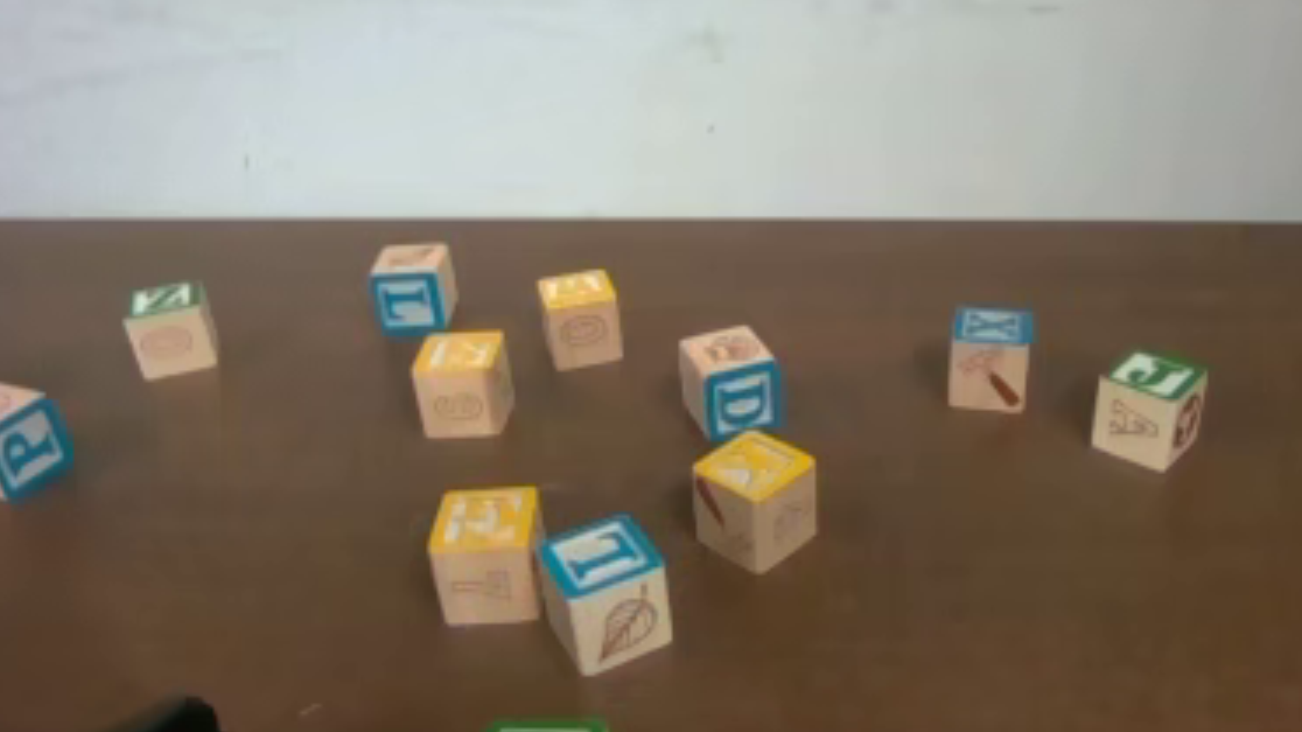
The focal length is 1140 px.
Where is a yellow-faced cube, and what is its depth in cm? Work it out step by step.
Position in the image: (750, 478)
Edges: (756, 432), (756, 569)
Apparent size = 569 - 432 = 137 px
Actual size ≈ 4.5 cm
Depth = focal length · actual size / apparent size = 1140 · 4.5 / 137 = 37.4 cm
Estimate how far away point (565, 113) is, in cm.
61.3
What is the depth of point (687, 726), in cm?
32.0
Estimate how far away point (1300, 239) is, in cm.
59.9
